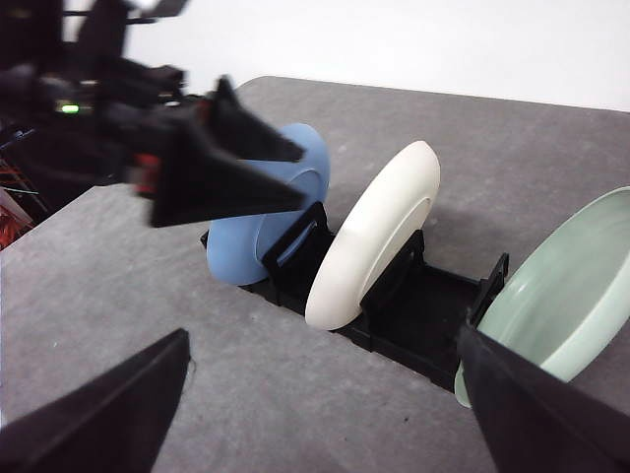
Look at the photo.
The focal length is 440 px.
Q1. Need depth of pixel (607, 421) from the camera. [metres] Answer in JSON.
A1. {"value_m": 0.08}

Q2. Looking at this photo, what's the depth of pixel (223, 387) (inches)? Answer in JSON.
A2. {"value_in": 18}

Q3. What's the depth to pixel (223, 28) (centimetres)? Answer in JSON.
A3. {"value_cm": 109}

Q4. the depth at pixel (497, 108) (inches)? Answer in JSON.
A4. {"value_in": 28}

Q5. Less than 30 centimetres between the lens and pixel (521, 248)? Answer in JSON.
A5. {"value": false}

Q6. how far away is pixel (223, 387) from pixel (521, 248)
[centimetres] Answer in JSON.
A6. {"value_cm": 36}

